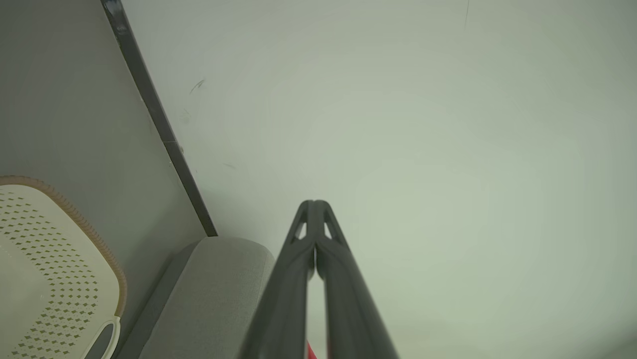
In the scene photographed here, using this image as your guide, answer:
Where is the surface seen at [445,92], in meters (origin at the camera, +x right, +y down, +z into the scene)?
(0.358, -0.228, 0.675)

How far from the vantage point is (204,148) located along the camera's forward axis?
787 millimetres

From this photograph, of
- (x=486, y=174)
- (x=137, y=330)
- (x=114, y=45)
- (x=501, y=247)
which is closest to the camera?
(x=137, y=330)

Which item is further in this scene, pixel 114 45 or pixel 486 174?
pixel 486 174

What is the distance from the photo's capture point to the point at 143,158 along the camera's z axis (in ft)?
2.372

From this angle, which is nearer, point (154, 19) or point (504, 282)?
point (154, 19)

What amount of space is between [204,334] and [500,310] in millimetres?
1352

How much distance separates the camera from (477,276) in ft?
3.345

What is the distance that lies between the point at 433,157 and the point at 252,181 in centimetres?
60.8

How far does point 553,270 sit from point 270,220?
1221mm

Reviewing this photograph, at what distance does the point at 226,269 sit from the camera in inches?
26.45

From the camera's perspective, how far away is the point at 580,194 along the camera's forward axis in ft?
2.452

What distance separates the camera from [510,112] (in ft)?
2.209

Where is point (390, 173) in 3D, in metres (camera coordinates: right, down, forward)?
(0.243, 0.001, 0.818)

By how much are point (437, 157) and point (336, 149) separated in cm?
31.7

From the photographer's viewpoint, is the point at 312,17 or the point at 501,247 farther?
the point at 501,247

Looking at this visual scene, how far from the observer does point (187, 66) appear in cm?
64.9

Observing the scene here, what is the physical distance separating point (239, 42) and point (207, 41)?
83 mm

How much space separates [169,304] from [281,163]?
487 mm

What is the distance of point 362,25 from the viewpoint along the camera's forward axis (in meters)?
0.597

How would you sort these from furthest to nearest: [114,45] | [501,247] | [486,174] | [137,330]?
1. [501,247]
2. [486,174]
3. [114,45]
4. [137,330]

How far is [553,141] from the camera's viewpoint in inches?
26.07

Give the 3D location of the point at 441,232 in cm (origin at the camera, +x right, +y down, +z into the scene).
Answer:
(45.2, 21.5, 88.4)
